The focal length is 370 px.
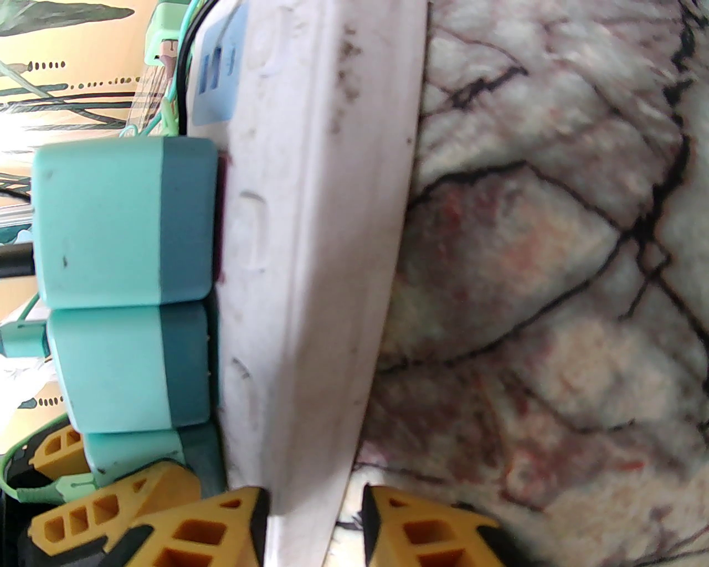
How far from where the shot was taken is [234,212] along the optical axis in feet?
0.265

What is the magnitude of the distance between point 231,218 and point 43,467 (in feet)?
0.394

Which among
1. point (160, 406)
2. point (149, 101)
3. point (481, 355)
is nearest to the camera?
point (481, 355)

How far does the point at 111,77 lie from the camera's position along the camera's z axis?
1.186ft

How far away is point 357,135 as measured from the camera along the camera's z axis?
6.3 centimetres

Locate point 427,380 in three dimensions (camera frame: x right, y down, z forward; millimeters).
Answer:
(25, 22, 82)

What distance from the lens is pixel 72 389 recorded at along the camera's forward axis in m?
0.081

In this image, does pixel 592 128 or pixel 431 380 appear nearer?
pixel 592 128

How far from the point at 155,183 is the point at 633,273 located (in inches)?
3.74

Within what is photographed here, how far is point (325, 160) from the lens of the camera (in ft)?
0.199

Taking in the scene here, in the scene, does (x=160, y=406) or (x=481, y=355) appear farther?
(x=160, y=406)

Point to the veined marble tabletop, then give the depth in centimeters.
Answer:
(554, 277), 5.5 centimeters

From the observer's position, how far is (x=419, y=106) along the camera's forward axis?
0.073m

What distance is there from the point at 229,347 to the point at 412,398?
0.154ft

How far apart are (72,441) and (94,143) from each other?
0.113m

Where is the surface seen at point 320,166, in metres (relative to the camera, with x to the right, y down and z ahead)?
(0.000, -0.020, 0.061)

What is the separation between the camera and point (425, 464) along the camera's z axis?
0.084 metres

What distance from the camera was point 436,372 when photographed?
0.079 meters
